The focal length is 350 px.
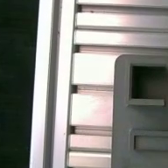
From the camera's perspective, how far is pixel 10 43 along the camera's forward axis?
1.26 metres

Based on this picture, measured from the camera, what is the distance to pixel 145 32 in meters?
0.34

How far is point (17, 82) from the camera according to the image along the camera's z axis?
48.92 inches

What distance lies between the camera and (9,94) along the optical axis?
4.085ft

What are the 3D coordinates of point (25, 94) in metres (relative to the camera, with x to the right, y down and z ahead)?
(-0.196, 0.037, 1.235)

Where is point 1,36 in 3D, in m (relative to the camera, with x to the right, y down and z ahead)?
(-0.279, -0.165, 1.265)

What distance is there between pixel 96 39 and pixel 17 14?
963 millimetres

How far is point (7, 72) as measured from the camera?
1252 millimetres

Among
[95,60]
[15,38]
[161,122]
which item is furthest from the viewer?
[15,38]

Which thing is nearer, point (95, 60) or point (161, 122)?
point (161, 122)

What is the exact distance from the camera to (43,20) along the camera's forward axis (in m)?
0.35

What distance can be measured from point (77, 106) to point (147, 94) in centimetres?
7.0

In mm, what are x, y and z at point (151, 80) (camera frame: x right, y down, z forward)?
(64, -4, 325)

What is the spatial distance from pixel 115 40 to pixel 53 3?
2.82 inches

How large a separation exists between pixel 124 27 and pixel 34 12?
94.7 cm

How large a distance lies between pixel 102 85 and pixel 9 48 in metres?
0.96

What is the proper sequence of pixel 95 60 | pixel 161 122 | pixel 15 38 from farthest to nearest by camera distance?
pixel 15 38 → pixel 95 60 → pixel 161 122

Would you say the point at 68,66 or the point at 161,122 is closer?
the point at 161,122

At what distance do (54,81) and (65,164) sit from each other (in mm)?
82

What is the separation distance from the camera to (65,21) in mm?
350

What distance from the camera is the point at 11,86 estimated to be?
4.087 feet

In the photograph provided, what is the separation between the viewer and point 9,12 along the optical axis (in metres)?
1.26

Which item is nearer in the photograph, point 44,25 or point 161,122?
point 161,122
